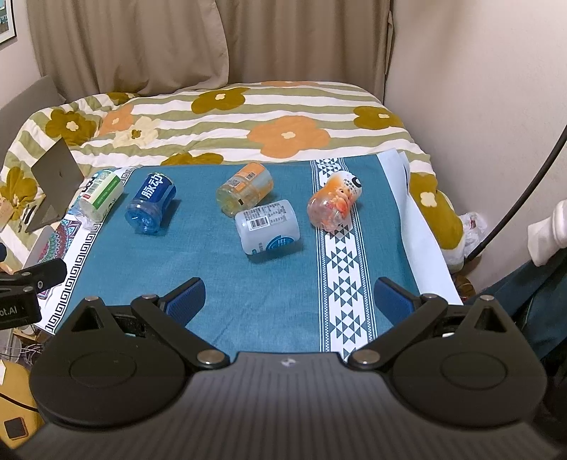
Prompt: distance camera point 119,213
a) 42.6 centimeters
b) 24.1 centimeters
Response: a

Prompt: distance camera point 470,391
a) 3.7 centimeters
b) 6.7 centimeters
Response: a

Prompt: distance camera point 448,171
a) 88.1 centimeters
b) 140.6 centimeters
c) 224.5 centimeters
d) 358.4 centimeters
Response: a

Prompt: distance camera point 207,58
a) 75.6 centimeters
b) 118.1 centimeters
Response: b

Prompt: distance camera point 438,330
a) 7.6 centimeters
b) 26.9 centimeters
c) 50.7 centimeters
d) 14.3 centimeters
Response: a

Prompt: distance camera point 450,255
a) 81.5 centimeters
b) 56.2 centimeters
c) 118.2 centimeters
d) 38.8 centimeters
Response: b

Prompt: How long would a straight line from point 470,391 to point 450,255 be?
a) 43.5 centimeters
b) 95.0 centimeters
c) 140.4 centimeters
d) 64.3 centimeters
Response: d

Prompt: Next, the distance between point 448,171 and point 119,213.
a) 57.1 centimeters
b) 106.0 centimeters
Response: b

